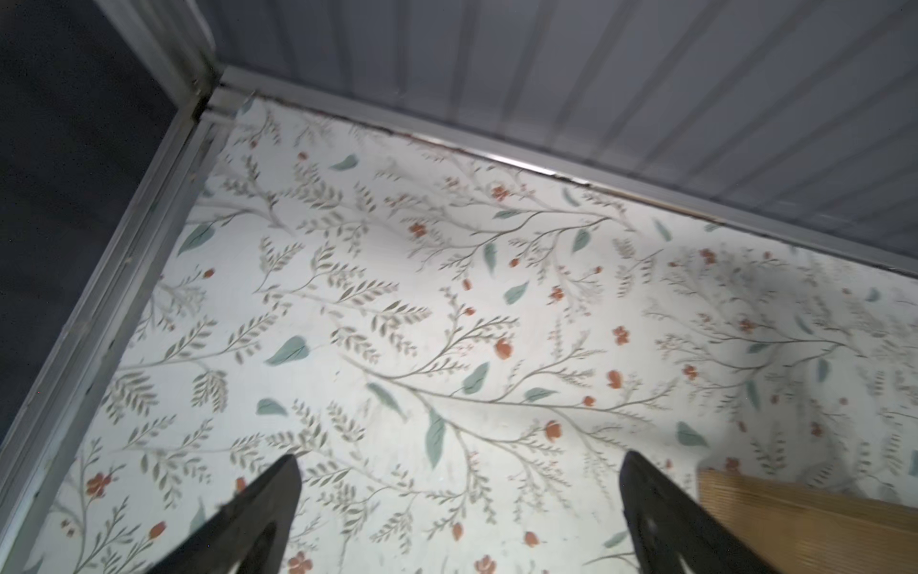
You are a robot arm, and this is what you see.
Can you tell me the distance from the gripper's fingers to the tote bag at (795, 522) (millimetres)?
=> 280 millimetres
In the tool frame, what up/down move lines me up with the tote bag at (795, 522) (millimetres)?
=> down: 145 millimetres
